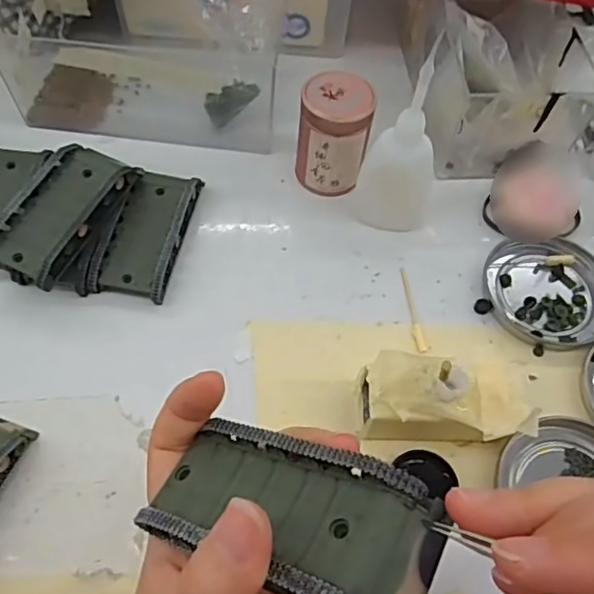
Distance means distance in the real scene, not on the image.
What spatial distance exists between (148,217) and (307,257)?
101 mm

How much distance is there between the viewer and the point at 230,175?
396 millimetres

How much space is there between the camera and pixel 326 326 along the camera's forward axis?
1.117ft

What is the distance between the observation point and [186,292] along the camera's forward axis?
1.137 ft

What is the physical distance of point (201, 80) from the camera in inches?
16.44

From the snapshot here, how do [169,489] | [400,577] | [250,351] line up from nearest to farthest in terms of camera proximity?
[400,577] → [169,489] → [250,351]

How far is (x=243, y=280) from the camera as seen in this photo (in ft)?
1.16

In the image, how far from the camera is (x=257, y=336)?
33.3 centimetres

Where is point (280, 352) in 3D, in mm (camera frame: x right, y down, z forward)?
(-9, 32, 328)

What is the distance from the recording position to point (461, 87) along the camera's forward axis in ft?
1.18

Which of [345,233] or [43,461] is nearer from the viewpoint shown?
[43,461]

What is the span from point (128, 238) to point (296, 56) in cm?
20.9

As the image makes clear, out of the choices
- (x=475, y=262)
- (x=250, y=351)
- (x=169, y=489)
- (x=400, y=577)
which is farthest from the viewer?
(x=475, y=262)

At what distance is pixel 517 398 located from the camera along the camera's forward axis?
28.6 cm

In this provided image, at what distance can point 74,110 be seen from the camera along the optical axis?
41.7 cm

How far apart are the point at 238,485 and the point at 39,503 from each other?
0.15m

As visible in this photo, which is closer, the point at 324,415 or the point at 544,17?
the point at 324,415

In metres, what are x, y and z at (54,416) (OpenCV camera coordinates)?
(-0.128, 0.063, 0.303)

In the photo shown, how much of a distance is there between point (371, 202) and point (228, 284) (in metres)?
0.10

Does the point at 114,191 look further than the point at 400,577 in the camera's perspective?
Yes

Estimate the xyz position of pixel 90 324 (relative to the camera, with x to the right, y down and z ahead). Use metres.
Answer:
(-0.119, 0.016, 0.334)

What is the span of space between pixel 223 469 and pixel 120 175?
8.42 inches

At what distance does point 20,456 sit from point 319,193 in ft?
0.78
